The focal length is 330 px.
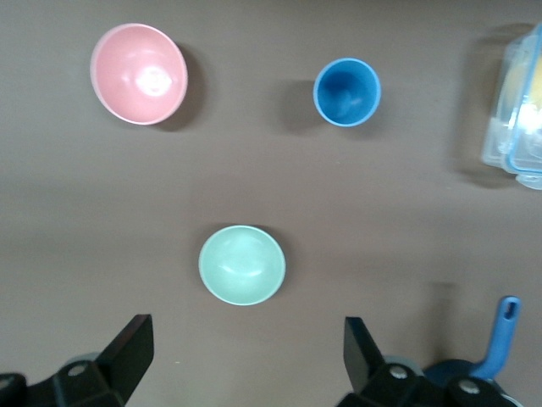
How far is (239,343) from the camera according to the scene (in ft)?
2.019

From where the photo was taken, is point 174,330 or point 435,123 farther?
point 174,330

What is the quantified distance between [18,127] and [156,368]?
0.494 metres

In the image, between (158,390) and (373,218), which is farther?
(158,390)

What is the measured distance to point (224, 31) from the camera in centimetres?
49.9

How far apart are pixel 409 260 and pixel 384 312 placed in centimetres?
10.6

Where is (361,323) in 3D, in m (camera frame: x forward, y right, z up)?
(0.141, 0.038, -0.051)

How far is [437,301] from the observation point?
587 mm

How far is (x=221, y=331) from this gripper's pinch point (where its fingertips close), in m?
0.488

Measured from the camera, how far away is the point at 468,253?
1.856 feet

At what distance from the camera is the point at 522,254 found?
564 mm

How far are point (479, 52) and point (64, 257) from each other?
0.770 meters

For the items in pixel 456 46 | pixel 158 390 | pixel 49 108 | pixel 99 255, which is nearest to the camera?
pixel 456 46

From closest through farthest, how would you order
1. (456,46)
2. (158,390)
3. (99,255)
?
(456,46) → (99,255) → (158,390)

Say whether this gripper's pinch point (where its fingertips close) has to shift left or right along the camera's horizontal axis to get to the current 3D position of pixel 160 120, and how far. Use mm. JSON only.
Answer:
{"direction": "left", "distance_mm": 154}

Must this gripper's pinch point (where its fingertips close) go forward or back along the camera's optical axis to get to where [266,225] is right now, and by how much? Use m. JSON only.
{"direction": "forward", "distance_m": 0.402}

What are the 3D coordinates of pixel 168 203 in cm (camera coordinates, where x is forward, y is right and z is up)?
(56.0, -17.8, 0.2)

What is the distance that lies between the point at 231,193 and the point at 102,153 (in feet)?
0.740

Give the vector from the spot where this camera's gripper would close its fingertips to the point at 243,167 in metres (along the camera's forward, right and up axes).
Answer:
(0.380, -0.038, 0.121)

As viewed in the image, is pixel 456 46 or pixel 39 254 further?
pixel 39 254

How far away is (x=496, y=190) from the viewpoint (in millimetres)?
541

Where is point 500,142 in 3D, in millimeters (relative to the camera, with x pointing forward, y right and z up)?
(483, 338, 93)

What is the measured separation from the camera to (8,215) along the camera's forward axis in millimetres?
570

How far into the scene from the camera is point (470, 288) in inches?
22.82

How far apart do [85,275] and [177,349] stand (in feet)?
0.714

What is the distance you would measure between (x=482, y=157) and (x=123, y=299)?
2.201 feet

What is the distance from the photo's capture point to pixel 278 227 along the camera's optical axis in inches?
22.26
